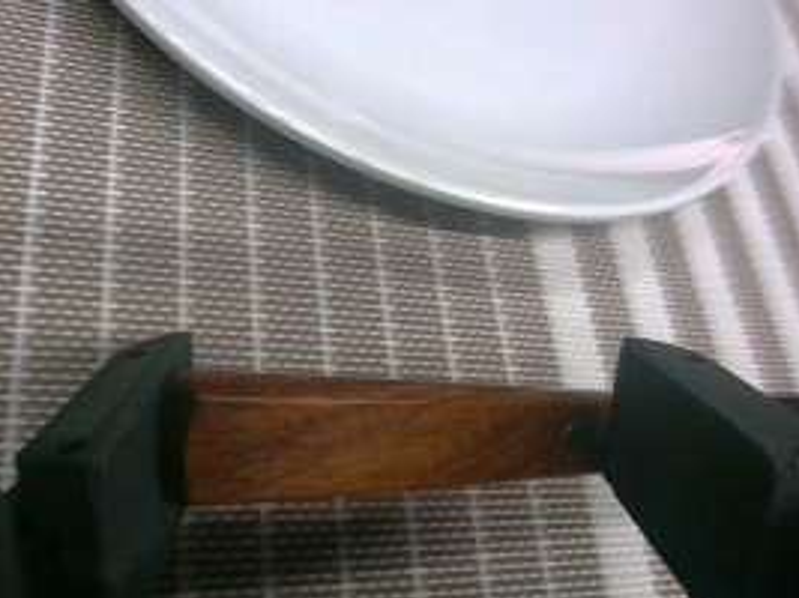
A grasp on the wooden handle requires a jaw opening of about 1.4 centimetres.
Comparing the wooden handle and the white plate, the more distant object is the white plate.
